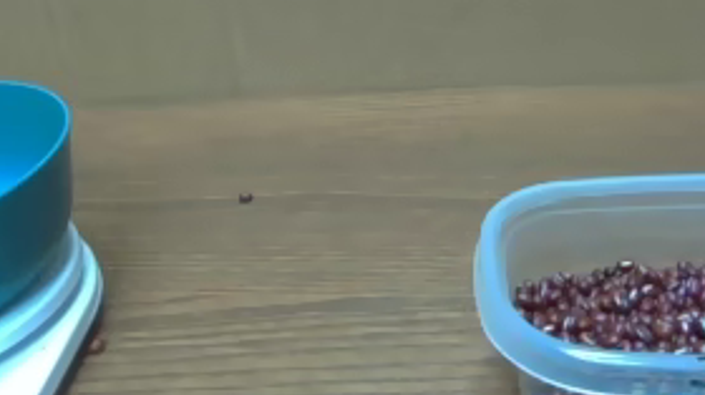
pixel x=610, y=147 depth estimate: 0.524 m
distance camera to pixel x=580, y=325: 0.327 m
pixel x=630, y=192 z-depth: 0.348 m
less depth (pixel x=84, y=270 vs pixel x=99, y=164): pixel x=84, y=270
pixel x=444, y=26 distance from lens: 0.601 m
